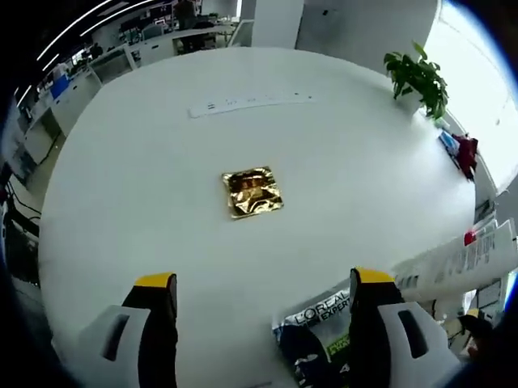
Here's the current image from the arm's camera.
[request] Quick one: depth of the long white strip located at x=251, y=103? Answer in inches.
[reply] Its depth is about 11.9 in.
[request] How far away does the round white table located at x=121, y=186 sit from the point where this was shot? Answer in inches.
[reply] Maybe 7.4 in.
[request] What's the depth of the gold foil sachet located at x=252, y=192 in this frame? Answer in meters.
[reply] It's about 0.205 m away.
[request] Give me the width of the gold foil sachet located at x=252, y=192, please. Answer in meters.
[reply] My estimate is 0.062 m.
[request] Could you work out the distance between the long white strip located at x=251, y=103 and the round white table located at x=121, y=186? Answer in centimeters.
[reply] Somewhere around 27.3 cm.
